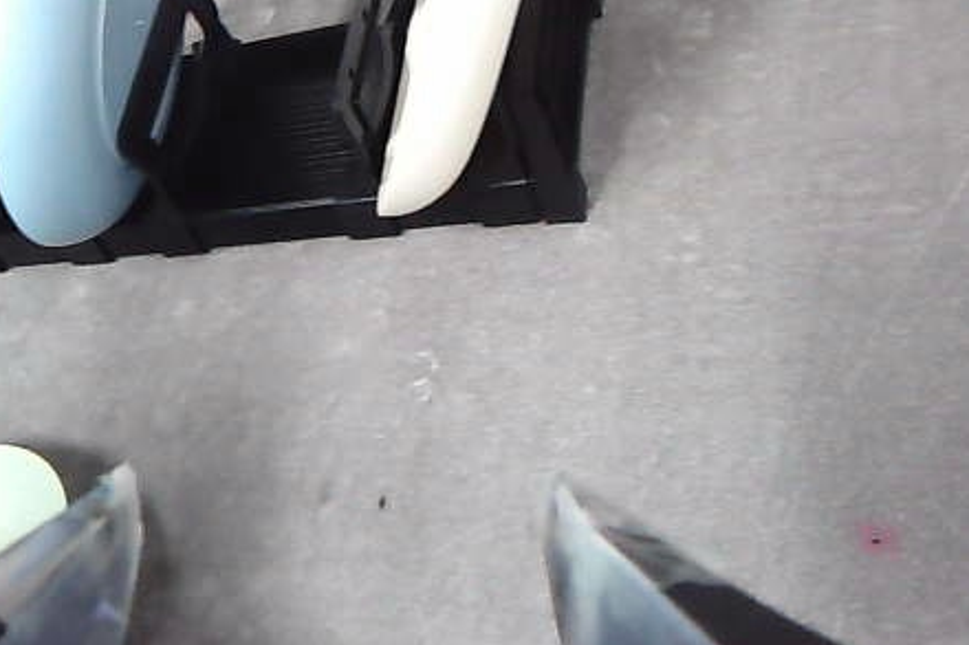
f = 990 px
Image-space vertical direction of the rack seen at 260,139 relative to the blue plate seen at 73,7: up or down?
down
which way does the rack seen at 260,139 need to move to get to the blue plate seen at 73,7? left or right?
left
